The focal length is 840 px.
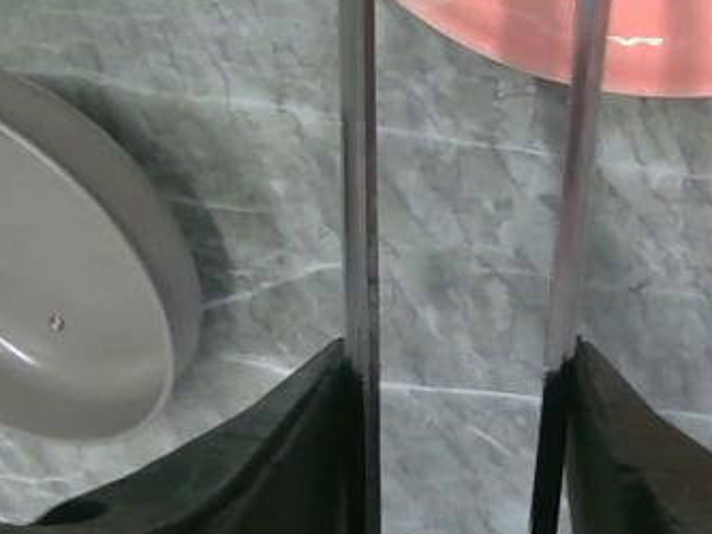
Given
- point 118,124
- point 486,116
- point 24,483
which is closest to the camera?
point 486,116

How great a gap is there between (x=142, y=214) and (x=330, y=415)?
103 mm

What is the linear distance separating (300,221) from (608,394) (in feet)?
0.458

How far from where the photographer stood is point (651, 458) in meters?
0.088

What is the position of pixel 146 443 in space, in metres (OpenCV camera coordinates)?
(-0.066, 0.056, 0.284)

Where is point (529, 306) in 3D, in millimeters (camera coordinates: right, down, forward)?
(49, 11, 234)

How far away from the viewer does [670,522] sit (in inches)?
2.64

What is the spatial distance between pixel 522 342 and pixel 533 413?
0.024 meters

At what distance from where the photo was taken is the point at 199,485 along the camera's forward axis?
0.284 ft

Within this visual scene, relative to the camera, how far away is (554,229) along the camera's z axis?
22.2cm

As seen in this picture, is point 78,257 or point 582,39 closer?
point 582,39

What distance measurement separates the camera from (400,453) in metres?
0.265

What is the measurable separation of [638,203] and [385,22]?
0.263ft

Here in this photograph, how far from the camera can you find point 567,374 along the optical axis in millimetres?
122

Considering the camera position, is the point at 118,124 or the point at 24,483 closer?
the point at 118,124

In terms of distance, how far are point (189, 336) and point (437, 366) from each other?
72mm

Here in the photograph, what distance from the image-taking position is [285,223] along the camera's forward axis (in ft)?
0.782

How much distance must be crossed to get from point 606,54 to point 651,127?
0.085ft

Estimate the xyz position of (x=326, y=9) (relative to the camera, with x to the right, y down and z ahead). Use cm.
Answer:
(-0.7, -6.4, 21.1)

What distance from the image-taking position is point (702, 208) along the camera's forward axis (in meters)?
0.211

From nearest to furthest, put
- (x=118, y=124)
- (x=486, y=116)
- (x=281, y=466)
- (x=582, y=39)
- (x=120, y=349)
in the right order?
1. (x=281, y=466)
2. (x=582, y=39)
3. (x=486, y=116)
4. (x=118, y=124)
5. (x=120, y=349)

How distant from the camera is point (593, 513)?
8.9cm
